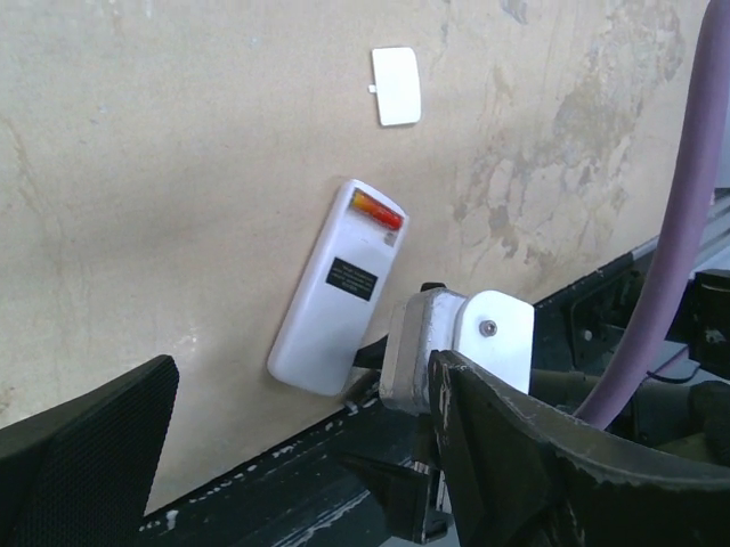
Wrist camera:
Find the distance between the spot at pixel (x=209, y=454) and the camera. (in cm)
28cm
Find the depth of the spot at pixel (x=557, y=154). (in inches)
18in
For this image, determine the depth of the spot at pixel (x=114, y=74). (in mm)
232mm
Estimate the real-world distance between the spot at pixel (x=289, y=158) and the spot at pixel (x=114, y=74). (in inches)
4in
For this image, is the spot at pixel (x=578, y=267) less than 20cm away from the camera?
No
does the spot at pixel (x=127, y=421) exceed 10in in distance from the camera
No
